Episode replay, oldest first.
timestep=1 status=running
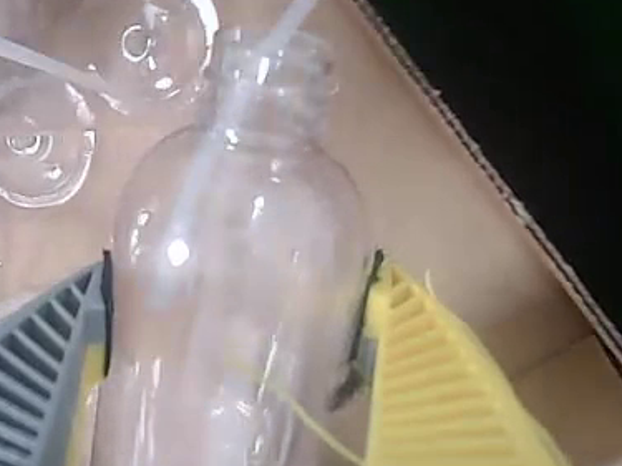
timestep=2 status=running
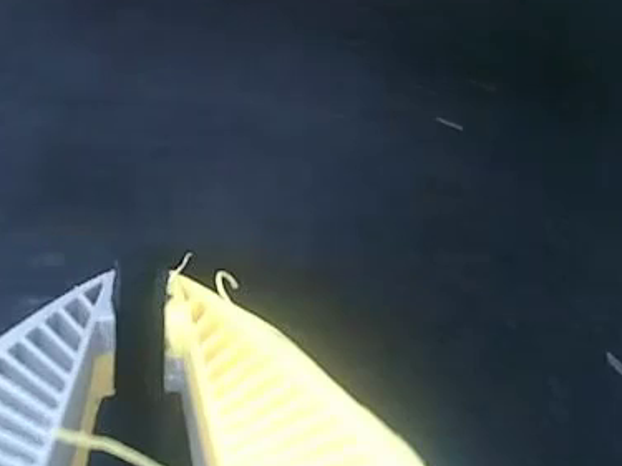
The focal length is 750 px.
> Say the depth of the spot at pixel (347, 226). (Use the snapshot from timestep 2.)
Its depth is about 14.5 centimetres.
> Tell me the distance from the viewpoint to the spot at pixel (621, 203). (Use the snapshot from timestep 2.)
Roughly 15.5 centimetres from the viewpoint.
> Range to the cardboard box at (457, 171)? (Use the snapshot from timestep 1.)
It's about 19.3 centimetres away.
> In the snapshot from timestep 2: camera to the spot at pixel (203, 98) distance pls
Close to 14.0 centimetres.
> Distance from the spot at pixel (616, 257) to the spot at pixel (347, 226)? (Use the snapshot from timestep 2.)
Around 5.2 centimetres, point to point.
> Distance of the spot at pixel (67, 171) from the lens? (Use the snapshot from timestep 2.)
It's 13.4 centimetres away.
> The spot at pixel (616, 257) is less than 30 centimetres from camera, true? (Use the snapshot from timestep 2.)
Yes
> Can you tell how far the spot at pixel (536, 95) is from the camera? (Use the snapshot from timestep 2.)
About 15.3 centimetres from the camera.
